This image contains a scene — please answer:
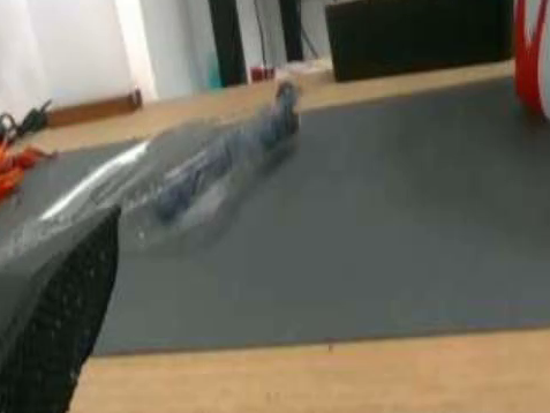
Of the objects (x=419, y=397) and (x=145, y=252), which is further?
(x=145, y=252)

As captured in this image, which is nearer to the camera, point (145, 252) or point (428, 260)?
point (428, 260)

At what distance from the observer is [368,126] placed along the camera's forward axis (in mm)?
533

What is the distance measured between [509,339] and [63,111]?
84.8cm

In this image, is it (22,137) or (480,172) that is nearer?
(480,172)

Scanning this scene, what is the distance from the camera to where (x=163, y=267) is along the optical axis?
35.5cm

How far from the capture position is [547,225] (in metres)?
0.292

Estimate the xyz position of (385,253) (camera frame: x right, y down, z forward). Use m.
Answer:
(0.062, 0.020, 0.308)

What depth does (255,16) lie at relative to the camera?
1260 mm

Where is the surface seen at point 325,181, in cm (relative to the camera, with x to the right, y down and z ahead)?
(3.9, -1.4, 42.6)

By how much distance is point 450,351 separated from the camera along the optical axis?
22.8cm

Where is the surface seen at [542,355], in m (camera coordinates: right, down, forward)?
(0.105, 0.044, 0.212)

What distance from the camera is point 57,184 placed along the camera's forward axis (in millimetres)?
596

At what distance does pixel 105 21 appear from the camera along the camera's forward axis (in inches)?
35.15

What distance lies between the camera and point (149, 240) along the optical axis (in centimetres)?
39.7

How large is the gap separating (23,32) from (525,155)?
862 mm

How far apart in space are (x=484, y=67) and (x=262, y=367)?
0.506 meters

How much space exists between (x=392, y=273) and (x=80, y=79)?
765mm

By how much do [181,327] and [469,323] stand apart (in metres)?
0.143

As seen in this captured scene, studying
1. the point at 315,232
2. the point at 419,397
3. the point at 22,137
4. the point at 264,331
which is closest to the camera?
the point at 419,397

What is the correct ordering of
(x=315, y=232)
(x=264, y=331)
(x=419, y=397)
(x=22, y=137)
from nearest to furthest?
(x=419, y=397) < (x=264, y=331) < (x=315, y=232) < (x=22, y=137)

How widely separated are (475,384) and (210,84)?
992 mm

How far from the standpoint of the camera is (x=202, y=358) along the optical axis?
26.4cm
